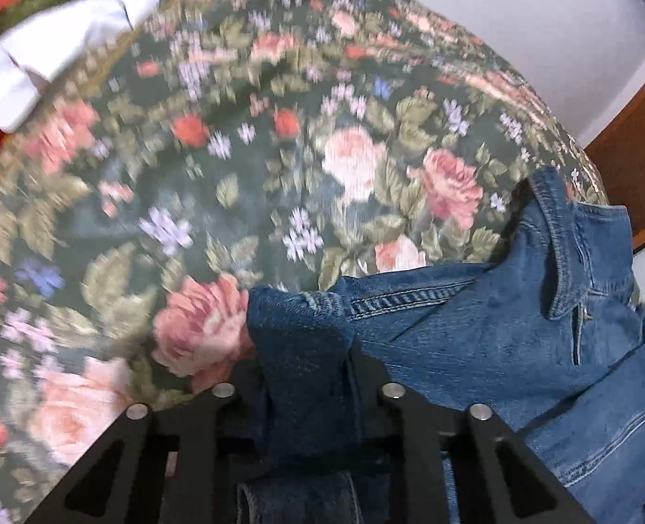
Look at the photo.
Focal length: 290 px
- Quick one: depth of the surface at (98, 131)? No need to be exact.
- 0.12 m
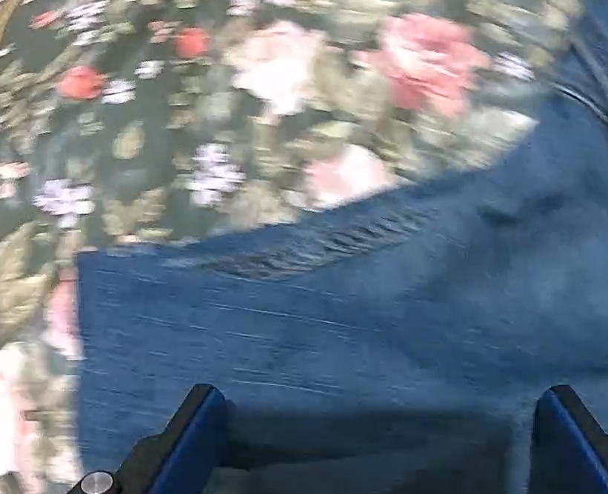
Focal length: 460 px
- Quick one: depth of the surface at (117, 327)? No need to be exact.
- 0.14 m
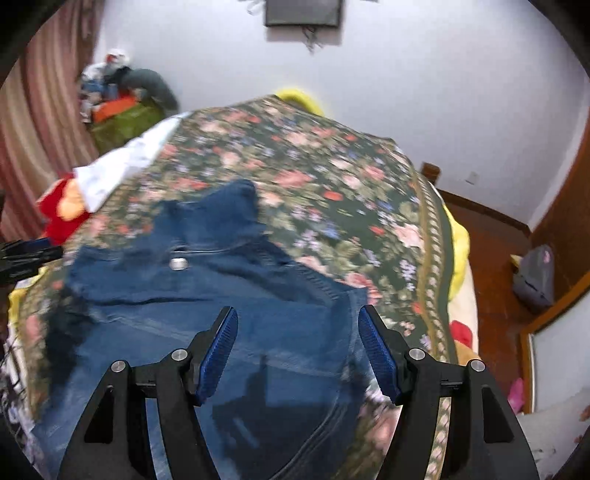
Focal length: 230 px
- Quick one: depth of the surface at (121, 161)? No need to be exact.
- 0.49 m
